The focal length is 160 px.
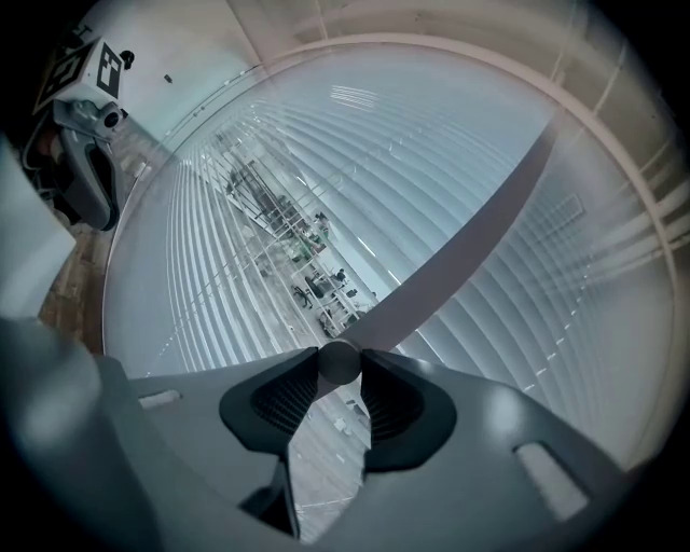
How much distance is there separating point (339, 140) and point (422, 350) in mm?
322

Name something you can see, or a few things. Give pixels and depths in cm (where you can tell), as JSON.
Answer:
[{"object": "small round knob", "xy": [337, 360], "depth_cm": 10.1}, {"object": "post", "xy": [464, 232]}]

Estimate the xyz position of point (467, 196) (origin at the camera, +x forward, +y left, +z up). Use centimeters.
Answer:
(16.4, -15.3, 9.4)

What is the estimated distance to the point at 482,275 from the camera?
0.445 feet

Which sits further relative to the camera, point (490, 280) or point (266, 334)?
point (266, 334)

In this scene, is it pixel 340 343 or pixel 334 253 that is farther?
pixel 334 253

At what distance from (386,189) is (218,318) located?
0.952 ft

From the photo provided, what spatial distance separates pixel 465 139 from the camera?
186 mm

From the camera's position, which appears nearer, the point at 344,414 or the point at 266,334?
the point at 344,414

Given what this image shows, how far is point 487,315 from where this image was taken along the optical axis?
13.0cm

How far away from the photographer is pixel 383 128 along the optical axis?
8.71 inches

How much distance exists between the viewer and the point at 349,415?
0.130m

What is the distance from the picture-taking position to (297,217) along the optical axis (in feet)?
0.690

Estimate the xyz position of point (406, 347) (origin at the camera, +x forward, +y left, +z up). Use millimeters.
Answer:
(136, -57, -69)

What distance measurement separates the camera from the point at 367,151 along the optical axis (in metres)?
0.213

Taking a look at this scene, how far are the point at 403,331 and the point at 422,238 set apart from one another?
102mm

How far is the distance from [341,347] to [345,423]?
105 mm

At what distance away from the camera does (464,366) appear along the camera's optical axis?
125mm
